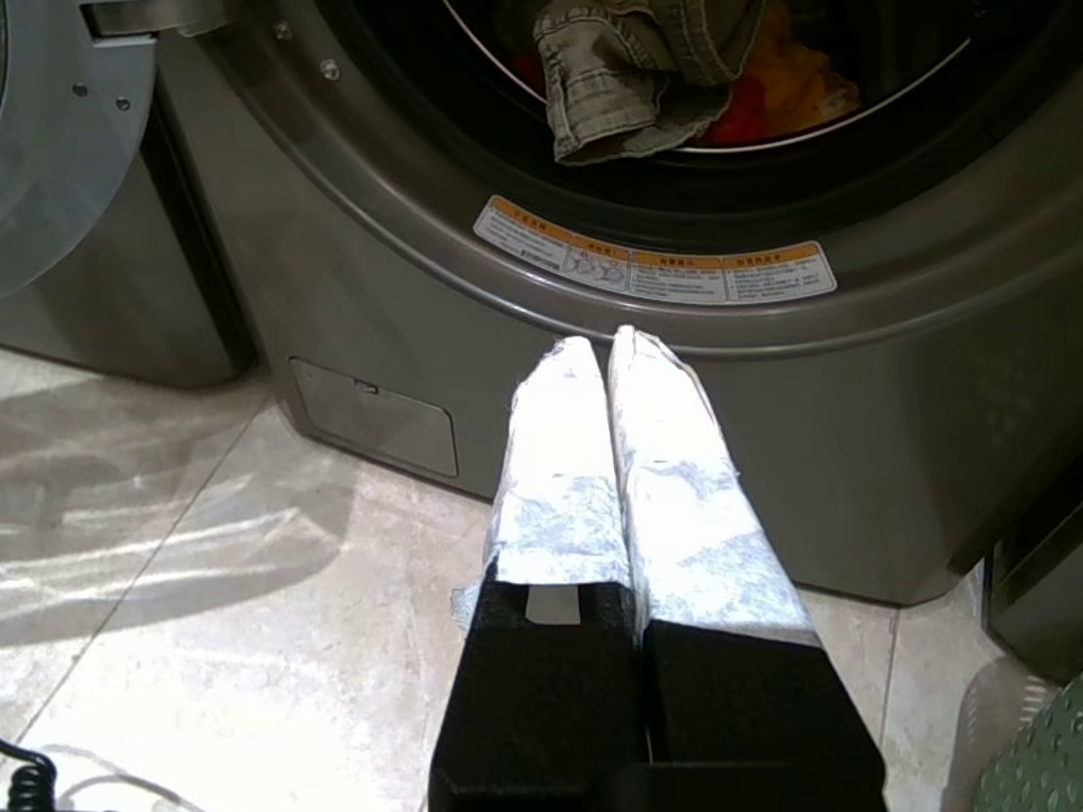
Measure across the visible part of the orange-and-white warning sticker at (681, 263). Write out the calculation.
Real size ≈ 23.8 cm
Edges: (476, 234), (836, 286)
Size in pixels = √((836 - 476)² + (286 - 234)²) = 364 px
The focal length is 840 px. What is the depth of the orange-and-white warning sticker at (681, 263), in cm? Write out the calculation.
Distance from the camera = focal length × real size / size in pixels = 840 × 23.8 / 364 = 54.9 cm
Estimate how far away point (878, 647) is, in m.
0.739
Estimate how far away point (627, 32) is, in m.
0.540
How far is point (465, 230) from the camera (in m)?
0.580
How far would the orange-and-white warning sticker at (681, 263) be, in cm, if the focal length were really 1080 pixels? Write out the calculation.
Distance from the camera = focal length × real size / size in pixels = 1080 × 23.8 / 364 = 70.6 cm
